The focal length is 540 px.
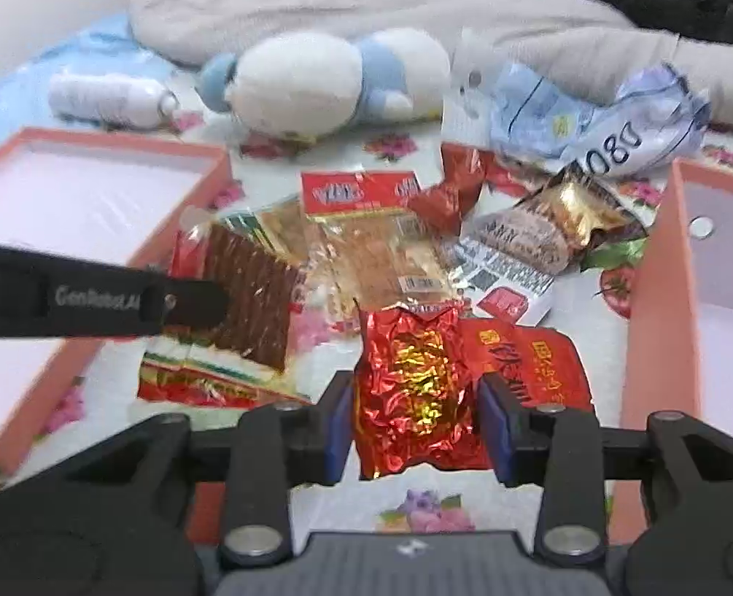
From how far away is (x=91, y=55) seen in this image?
78.9 centimetres

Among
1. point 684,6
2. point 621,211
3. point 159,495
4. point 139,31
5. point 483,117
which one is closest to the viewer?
point 159,495

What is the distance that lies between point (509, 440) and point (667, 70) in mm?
512

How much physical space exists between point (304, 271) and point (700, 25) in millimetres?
671

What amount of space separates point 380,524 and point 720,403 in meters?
0.239

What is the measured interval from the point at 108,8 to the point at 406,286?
1.712 metres

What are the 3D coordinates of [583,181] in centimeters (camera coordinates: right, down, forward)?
(18.8, -10.0, 43.5)

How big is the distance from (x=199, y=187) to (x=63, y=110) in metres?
0.345

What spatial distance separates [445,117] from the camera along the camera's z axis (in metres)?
0.497

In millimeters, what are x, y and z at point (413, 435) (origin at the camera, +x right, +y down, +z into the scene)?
(11, 35, 132)

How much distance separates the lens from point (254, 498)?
0.069 metres

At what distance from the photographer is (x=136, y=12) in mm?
827

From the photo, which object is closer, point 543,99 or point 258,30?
point 543,99

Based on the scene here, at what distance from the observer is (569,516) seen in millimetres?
62

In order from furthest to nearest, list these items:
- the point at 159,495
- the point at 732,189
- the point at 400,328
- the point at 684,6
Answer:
the point at 684,6
the point at 732,189
the point at 400,328
the point at 159,495

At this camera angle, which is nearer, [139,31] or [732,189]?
[732,189]

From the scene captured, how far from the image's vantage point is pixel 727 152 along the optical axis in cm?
53.0

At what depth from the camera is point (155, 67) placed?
70.9 cm

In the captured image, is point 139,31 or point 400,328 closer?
point 400,328

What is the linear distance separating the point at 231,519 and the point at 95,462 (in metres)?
0.029

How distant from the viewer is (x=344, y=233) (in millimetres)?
419

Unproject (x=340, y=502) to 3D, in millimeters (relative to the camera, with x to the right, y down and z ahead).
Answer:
(-15, 111, 279)

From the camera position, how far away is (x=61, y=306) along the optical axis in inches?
4.36
